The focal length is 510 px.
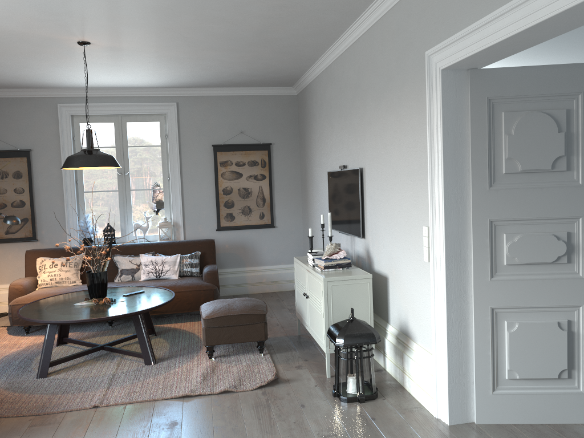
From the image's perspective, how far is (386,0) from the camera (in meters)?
3.50

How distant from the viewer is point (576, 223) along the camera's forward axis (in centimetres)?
288

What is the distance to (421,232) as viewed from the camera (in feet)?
10.7

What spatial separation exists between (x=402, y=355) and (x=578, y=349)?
43.0 inches

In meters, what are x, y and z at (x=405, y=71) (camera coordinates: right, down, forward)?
(0.75, -0.96, 3.35)

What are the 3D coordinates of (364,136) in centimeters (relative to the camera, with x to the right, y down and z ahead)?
(61, -66, 423)

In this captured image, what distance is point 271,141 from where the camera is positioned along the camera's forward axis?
680cm

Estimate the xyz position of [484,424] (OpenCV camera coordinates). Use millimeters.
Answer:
(1136, 1229, 2985)

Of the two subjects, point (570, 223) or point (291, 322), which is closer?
point (570, 223)

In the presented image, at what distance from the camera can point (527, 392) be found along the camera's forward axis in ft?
9.69

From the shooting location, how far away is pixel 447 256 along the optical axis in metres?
2.92

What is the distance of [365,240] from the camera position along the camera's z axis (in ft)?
14.3

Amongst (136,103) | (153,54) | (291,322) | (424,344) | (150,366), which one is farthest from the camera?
(136,103)

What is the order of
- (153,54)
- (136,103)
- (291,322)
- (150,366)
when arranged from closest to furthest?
1. (150,366)
2. (153,54)
3. (291,322)
4. (136,103)

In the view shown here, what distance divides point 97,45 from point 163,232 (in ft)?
8.58

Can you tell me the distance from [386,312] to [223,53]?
2.87 meters

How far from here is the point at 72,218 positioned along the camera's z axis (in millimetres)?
6368

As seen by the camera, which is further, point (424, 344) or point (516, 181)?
point (424, 344)

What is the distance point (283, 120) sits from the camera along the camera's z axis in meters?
6.81

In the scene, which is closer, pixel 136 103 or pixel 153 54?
pixel 153 54

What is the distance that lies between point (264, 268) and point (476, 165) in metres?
4.33

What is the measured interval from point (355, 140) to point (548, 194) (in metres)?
1.91

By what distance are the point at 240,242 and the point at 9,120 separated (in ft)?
10.5
